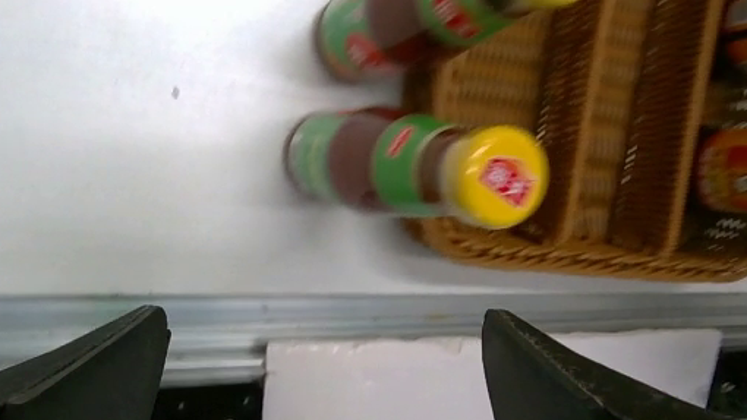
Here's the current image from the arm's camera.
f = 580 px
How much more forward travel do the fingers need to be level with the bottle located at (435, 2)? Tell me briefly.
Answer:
About 132 mm along the axis.
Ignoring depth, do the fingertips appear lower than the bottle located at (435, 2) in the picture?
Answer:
Yes.
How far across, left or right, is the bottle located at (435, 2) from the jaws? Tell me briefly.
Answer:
It's 40 mm right.
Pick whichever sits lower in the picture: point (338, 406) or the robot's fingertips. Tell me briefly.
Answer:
In the picture, point (338, 406) appears lower than the robot's fingertips.
